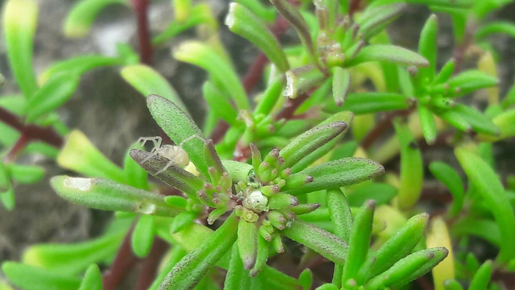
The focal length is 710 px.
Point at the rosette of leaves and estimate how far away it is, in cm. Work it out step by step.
Position in the image: (230, 198)
Edges: (61, 196), (381, 170)
Size in the image = sqrt((381 - 61)**2 + (196 - 170)**2) = 321 px
Real size ~ 4.3 cm
Depth = focal length * real size / size in the image = 710 * 4.3 / 321 = 9.5 cm
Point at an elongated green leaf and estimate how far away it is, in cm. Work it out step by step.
Position in the image: (111, 196)
Edges: (50, 183), (178, 210)
Size in the image = sqrt((178 - 50)**2 + (210 - 183)**2) = 131 px
Real size ~ 1.8 cm
Depth = focal length * real size / size in the image = 710 * 1.8 / 131 = 9.8 cm
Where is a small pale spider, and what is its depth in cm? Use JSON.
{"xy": [167, 151], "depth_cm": 9.5}
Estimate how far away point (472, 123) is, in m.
0.117
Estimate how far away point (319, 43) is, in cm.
11.2
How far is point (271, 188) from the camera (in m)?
0.093
